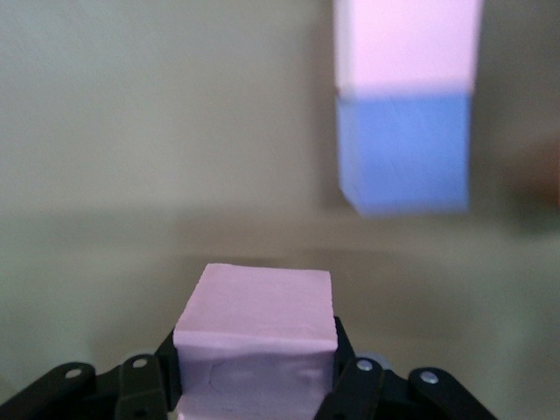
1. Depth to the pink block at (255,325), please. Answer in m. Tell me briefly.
The camera is 0.131 meters from the pink block at (255,325).
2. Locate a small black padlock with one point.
I can't tell, because I don't see any small black padlock.
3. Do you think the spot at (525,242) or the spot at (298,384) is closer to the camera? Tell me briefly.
The spot at (298,384) is closest.
